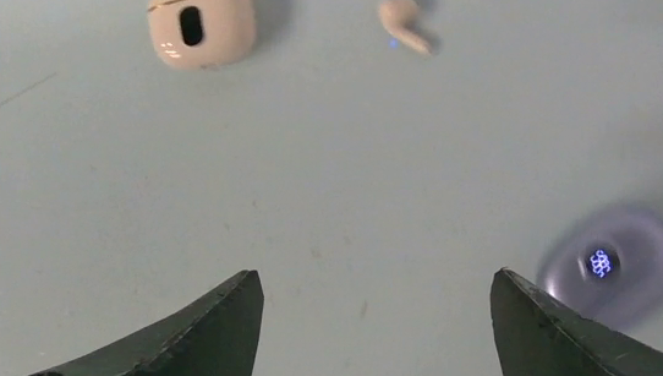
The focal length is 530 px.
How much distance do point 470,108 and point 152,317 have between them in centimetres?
20.5

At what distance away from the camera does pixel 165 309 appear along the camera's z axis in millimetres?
296

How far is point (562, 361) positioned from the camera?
0.287 feet

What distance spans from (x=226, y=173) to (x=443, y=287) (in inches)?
5.02

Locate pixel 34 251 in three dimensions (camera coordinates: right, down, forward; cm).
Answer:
(-17.2, 3.8, 31.9)

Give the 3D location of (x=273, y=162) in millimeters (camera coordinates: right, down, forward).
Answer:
(-29, -13, 279)

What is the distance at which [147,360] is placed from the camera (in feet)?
0.275

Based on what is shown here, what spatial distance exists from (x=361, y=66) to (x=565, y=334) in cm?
19.7

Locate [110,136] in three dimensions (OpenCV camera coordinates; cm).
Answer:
(-12.1, -2.8, 30.4)

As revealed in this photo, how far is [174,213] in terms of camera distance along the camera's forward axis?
0.294 m

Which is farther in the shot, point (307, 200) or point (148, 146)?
point (148, 146)

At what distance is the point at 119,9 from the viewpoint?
303 millimetres

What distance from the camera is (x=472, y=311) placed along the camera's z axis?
25.0 cm

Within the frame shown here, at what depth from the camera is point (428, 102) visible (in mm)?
257

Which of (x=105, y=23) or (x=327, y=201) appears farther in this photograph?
(x=105, y=23)

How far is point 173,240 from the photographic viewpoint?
29.4 centimetres

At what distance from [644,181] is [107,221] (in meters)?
0.280

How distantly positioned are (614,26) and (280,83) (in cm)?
16.2

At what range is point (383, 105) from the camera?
26.3 cm

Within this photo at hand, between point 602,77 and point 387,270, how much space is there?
0.136m

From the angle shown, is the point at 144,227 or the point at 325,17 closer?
the point at 325,17
